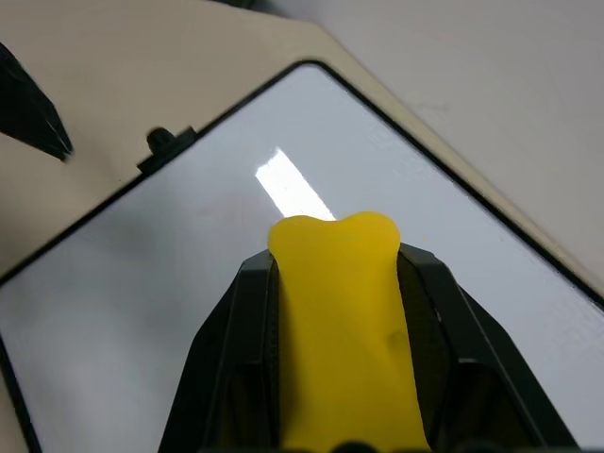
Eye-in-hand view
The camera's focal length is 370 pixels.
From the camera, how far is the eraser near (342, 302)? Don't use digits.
four inches
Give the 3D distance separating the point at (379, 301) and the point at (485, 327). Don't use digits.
one inch
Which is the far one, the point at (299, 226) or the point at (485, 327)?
the point at (299, 226)
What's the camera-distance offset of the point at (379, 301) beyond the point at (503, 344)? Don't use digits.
one inch
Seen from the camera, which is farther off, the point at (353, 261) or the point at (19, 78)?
the point at (19, 78)
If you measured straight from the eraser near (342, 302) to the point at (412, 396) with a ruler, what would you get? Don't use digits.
one inch
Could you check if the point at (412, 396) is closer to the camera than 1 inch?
no
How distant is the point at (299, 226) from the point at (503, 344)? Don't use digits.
two inches
